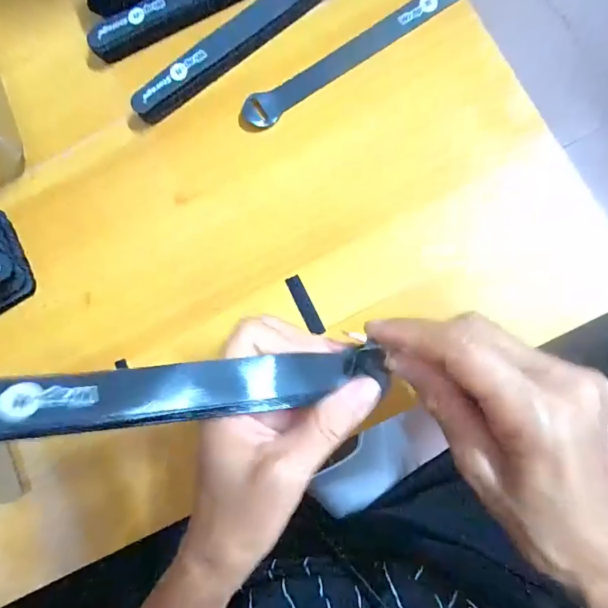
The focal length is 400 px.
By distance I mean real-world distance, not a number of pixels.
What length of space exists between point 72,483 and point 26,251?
481 millimetres

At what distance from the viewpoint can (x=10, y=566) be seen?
56.6 cm

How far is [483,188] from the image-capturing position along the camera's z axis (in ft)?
0.935

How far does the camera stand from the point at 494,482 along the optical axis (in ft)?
0.553

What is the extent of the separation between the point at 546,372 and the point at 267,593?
27.0 centimetres

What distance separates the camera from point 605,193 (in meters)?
0.876

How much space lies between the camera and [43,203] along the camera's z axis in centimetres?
32.4

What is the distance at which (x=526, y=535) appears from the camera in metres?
0.166

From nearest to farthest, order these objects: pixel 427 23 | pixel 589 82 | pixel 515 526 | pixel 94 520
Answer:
pixel 515 526 → pixel 427 23 → pixel 94 520 → pixel 589 82

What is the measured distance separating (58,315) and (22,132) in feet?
0.505

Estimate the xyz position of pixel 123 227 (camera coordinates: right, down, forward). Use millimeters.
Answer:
(-143, -61, 316)

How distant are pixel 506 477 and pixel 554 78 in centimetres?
104.7

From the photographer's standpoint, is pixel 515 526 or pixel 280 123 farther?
pixel 280 123

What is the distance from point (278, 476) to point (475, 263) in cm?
20.4

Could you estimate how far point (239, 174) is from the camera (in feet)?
1.019

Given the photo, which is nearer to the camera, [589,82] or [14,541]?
[14,541]

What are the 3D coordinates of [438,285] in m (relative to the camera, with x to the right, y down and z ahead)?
(0.098, -0.014, 0.293)

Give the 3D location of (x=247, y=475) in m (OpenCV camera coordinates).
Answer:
(-0.026, 0.079, 0.184)

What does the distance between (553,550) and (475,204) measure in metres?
0.213

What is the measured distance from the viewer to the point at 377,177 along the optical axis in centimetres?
30.1

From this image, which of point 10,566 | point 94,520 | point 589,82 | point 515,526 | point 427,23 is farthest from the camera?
point 589,82

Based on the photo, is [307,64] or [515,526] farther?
[307,64]

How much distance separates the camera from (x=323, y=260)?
29.9 centimetres
